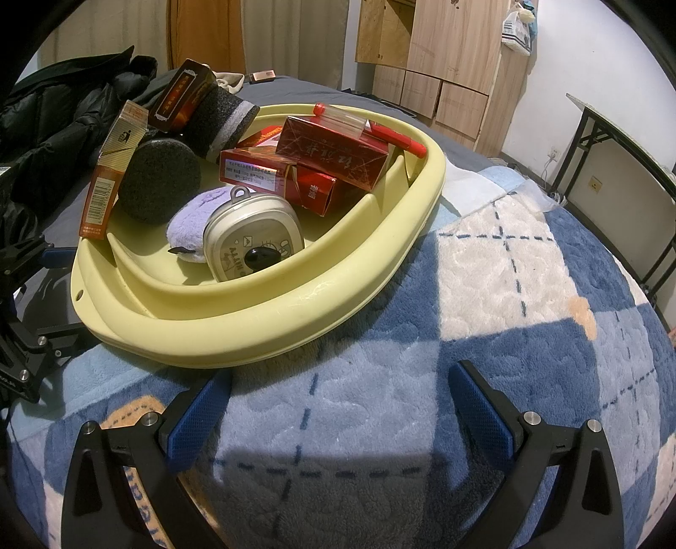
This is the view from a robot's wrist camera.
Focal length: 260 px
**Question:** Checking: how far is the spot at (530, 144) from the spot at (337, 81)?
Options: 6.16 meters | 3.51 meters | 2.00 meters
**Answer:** 2.00 meters

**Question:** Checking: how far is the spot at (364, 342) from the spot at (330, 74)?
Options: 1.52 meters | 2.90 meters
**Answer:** 2.90 meters

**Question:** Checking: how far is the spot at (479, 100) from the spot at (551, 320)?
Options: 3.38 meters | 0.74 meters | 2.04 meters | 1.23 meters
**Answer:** 2.04 meters

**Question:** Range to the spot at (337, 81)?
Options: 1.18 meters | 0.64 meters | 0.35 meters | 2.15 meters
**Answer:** 2.15 meters

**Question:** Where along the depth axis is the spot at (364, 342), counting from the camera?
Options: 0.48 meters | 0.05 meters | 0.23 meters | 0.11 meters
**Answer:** 0.11 meters

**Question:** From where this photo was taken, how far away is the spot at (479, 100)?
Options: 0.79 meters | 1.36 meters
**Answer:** 1.36 meters

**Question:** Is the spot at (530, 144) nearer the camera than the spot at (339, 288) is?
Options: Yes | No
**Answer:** No

